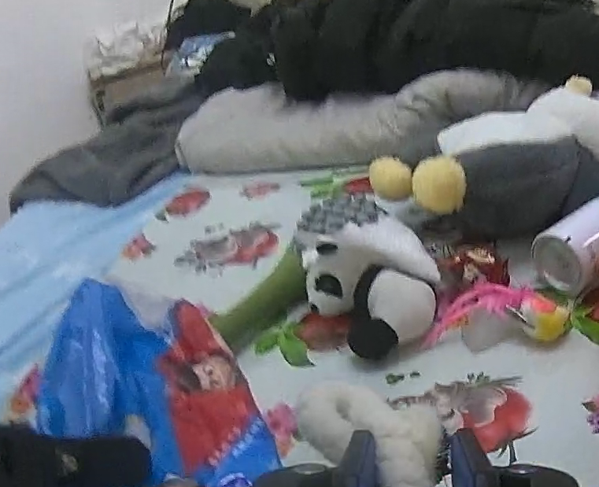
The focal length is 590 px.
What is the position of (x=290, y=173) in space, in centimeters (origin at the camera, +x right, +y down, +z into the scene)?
(-1.3, -9.9, 82.3)

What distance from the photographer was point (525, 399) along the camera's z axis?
375 millimetres

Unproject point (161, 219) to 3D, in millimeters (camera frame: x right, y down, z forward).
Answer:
(-183, -34, 760)

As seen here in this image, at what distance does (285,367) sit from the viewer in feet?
1.57

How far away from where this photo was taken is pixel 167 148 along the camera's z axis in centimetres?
98.8

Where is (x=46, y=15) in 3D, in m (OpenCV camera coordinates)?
(-0.859, -0.761, 1.714)

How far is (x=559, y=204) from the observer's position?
50.1 centimetres

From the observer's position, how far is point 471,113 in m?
0.73

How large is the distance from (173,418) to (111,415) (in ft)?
0.10

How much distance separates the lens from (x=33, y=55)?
66.53 inches

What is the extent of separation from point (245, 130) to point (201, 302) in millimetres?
369

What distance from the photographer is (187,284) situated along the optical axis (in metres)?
0.63

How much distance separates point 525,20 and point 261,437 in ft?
2.06

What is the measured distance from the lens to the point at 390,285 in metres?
0.45

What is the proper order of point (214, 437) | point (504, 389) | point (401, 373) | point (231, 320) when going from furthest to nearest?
1. point (231, 320)
2. point (401, 373)
3. point (504, 389)
4. point (214, 437)

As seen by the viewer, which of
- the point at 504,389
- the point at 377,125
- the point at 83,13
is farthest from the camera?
the point at 83,13

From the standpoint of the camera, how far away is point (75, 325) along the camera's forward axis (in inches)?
9.80

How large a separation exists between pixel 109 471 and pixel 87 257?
2.022 ft

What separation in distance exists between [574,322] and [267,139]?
0.54 m

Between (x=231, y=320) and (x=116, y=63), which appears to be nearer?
(x=231, y=320)

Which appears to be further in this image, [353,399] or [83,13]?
[83,13]

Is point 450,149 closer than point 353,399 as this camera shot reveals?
No

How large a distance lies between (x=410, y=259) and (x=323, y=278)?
0.237 ft
